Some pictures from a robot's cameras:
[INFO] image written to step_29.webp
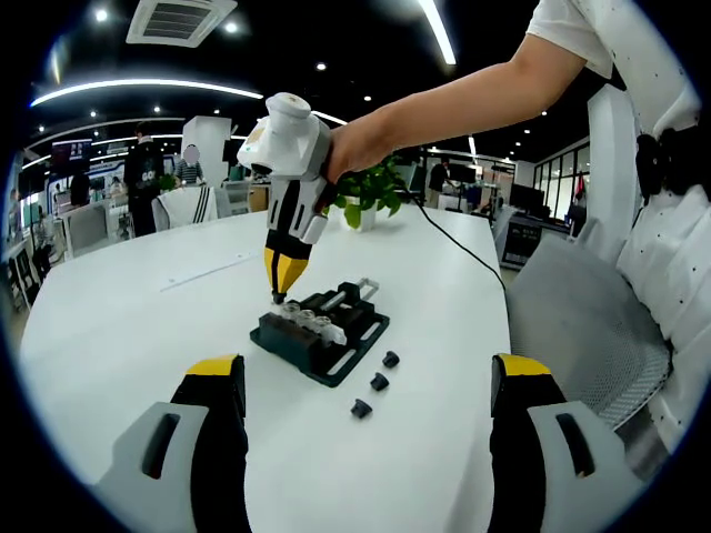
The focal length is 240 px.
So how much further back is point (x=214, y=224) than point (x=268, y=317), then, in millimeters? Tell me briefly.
Approximately 626 mm.
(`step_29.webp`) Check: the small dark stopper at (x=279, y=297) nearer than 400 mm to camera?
Yep
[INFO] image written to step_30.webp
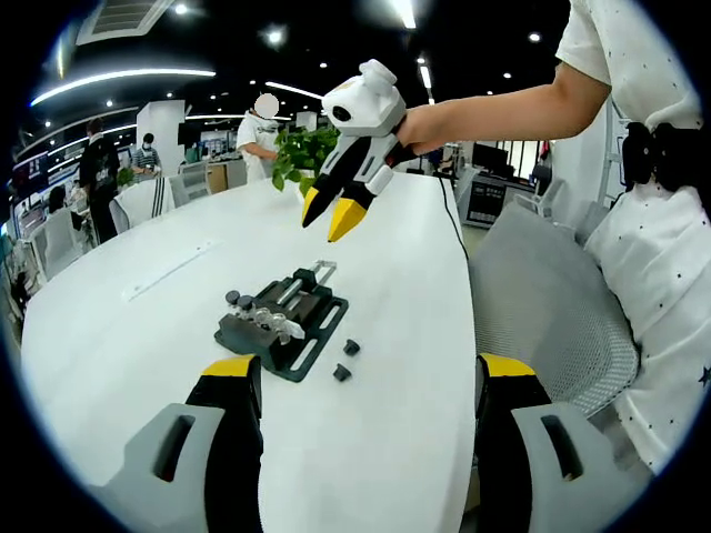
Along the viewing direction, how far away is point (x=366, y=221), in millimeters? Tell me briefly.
Maybe 686 mm.
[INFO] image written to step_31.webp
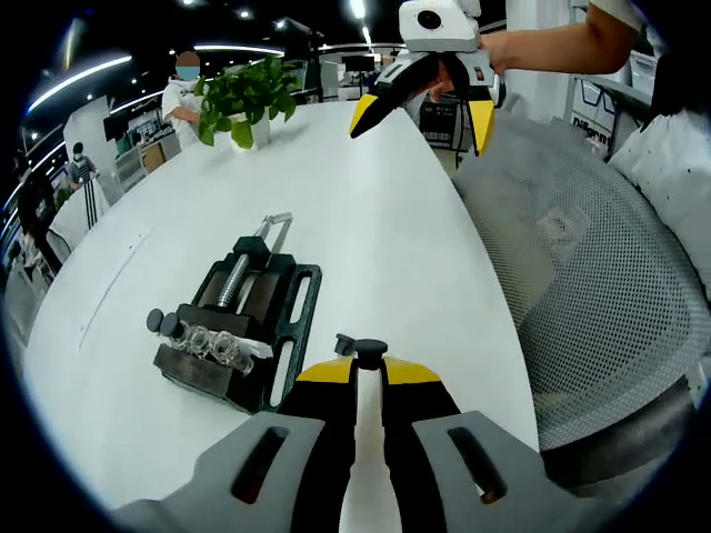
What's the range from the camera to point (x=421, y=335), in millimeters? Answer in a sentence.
I'd say 184 mm.
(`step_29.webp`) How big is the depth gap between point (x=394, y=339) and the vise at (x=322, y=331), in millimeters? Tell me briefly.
65 mm farther.
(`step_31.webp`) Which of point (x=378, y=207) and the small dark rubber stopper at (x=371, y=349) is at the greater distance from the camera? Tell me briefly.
Looks like point (x=378, y=207).
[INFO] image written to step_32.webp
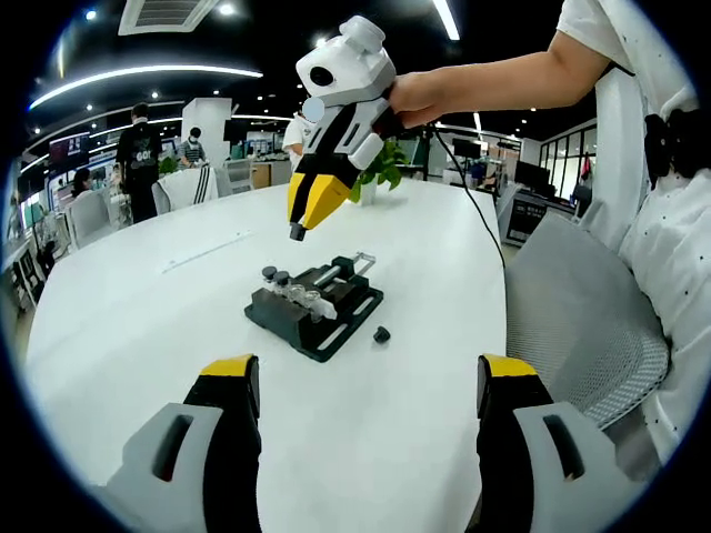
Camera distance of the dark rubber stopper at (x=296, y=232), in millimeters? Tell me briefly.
201 mm or so.
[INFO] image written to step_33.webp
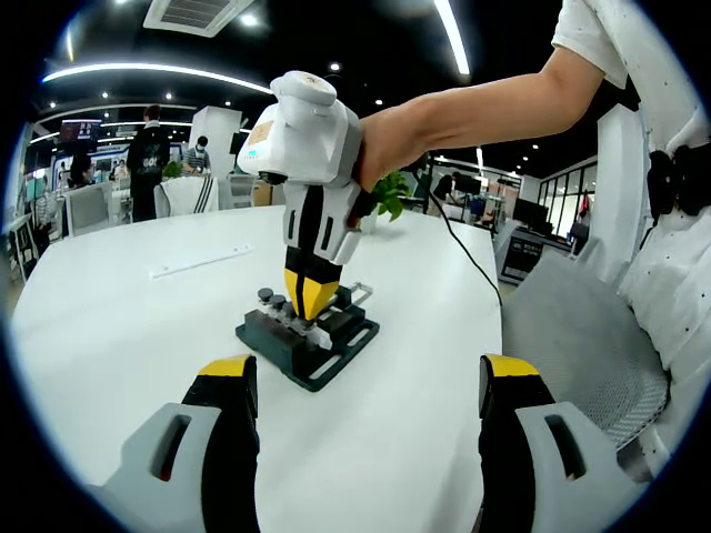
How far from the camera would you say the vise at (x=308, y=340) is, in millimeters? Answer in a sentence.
Its depth is about 230 mm.
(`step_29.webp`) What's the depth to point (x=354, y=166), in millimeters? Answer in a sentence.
It's roughly 228 mm from the lens.
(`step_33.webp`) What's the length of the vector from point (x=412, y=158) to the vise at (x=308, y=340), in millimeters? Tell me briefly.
Roughly 201 mm.
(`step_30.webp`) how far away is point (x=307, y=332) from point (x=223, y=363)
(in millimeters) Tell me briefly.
Straight line: 198 mm.
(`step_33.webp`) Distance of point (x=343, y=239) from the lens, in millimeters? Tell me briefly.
Roughly 181 mm from the viewpoint.
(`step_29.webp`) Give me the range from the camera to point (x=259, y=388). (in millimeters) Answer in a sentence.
It's roughly 201 mm from the lens.
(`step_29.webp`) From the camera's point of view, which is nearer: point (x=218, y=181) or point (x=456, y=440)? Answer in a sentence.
I'd say point (x=456, y=440).
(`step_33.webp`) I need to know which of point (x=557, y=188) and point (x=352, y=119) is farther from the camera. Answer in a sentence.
I think point (x=557, y=188).
